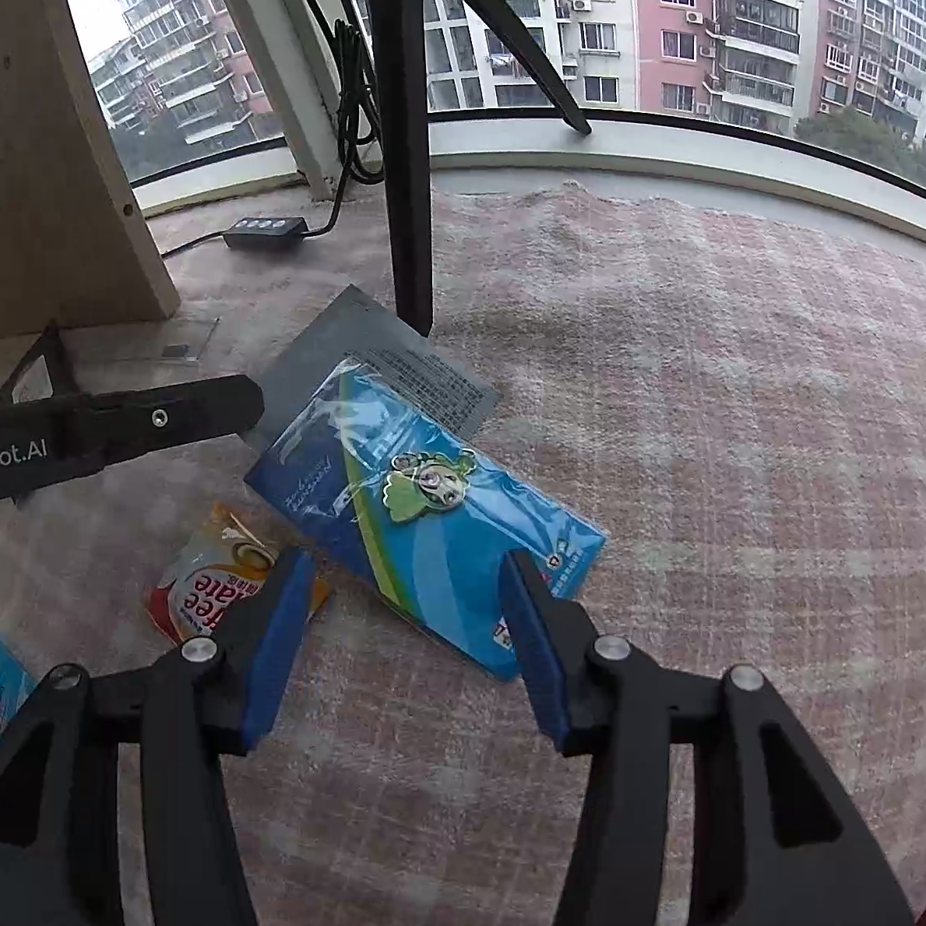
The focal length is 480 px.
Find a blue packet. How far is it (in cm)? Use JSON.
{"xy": [387, 491], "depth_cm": 14.7}
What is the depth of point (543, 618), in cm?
8.4
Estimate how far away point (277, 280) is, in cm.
25.2
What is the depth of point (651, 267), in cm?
19.4
